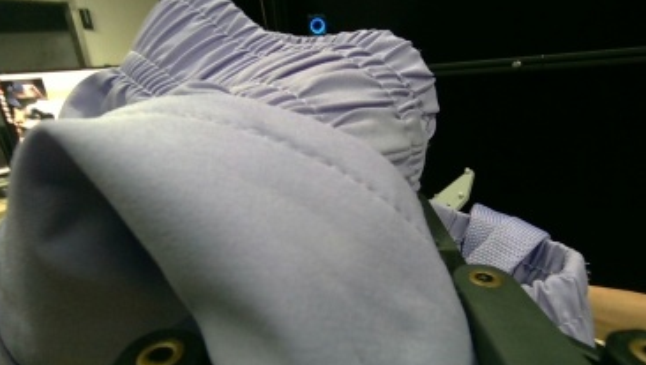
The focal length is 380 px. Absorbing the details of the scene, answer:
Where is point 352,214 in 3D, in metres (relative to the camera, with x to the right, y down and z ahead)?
(0.005, 0.006, 0.067)

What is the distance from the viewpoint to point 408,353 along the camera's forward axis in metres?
0.060

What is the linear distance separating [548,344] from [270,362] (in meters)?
0.042

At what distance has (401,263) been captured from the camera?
67 millimetres

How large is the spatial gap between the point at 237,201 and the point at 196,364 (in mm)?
26

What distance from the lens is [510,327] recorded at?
61 mm

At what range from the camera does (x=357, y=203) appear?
0.225 ft

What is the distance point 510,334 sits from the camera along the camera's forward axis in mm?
60

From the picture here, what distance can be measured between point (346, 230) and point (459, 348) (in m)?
0.027

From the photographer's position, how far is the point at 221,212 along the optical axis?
0.058 metres

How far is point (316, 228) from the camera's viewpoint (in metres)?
0.064

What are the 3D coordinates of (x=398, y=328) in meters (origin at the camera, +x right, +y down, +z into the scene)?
(0.012, 0.024, 0.061)

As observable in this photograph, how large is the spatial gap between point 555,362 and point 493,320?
11 millimetres

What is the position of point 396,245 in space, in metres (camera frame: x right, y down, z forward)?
(0.013, 0.011, 0.068)

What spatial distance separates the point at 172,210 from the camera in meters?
0.057

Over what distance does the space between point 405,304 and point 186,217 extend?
38 millimetres

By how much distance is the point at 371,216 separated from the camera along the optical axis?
0.225 feet
